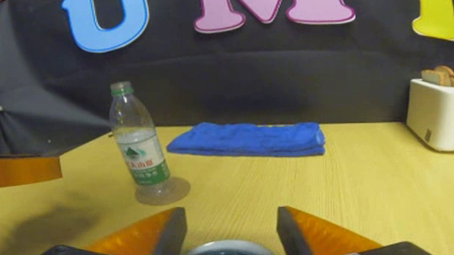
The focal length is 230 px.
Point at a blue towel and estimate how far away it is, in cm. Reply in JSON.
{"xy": [243, 138], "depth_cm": 55.9}
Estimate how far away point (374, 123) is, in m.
0.601
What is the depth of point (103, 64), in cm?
63.0
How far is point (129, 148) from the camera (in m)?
0.331
